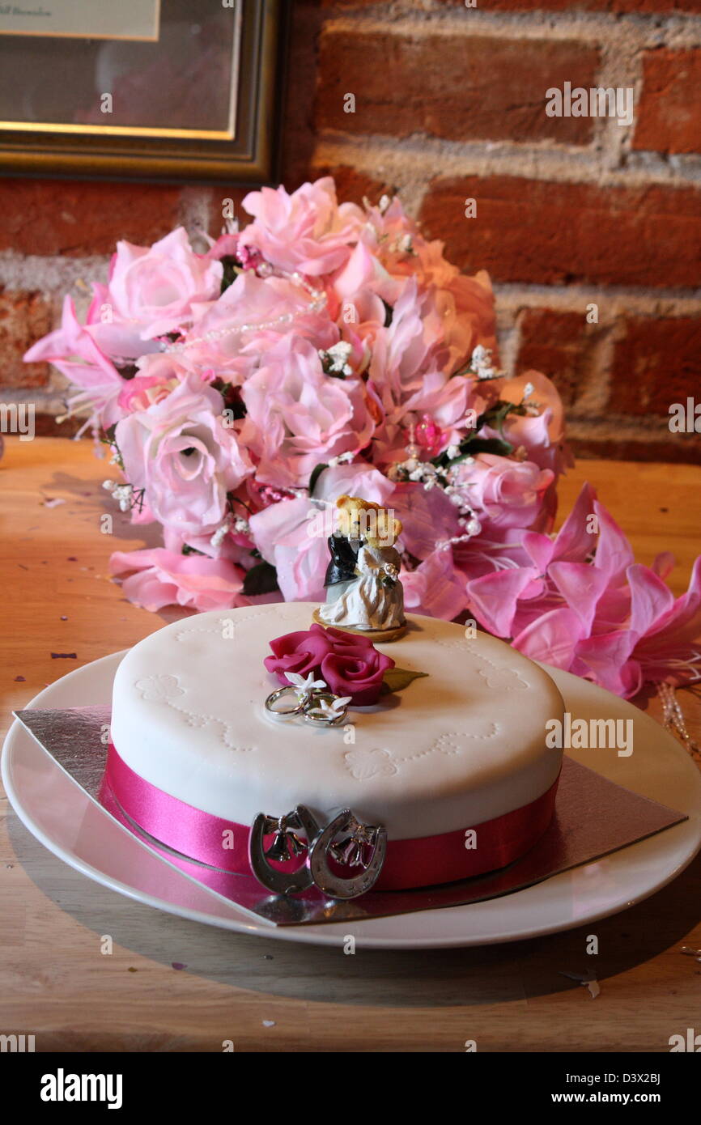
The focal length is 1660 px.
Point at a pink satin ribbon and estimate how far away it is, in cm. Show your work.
Pixel: (398, 856)
Opposite edges: (101, 799), (527, 850)
Size in the image = √((527 − 101)² + (850 − 799)²) = 429 px
Real size ≈ 18.3 cm
Depth = focal length × real size / size in the image = 1660 × 18.3 / 429 = 70.8 cm
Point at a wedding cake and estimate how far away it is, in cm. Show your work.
Pixel: (340, 758)
Opposite edges: (114, 724), (559, 762)
Size in the image = √((559 − 114)² + (762 − 724)²) = 447 px
Real size ≈ 19.4 cm
Depth = focal length × real size / size in the image = 1660 × 19.4 / 447 = 72.0 cm
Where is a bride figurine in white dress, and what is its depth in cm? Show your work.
Pixel: (371, 587)
Opposite edges: (354, 628), (400, 521)
Size in the image = √((400 − 354)² + (628 − 521)²) = 116 px
Real size ≈ 5.7 cm
Depth = focal length × real size / size in the image = 1660 × 5.7 / 116 = 81.6 cm
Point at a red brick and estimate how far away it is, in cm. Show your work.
Pixel: (452, 84)
Opposite edges: (320, 82), (591, 84)
Size in the image = √((591 − 320)² + (84 − 82)²) = 271 px
Real size ≈ 21.6 cm
Depth = focal length × real size / size in the image = 1660 × 21.6 / 271 = 132.3 cm
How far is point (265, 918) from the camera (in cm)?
67.2
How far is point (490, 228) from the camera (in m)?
1.369
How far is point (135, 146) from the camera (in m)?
1.304
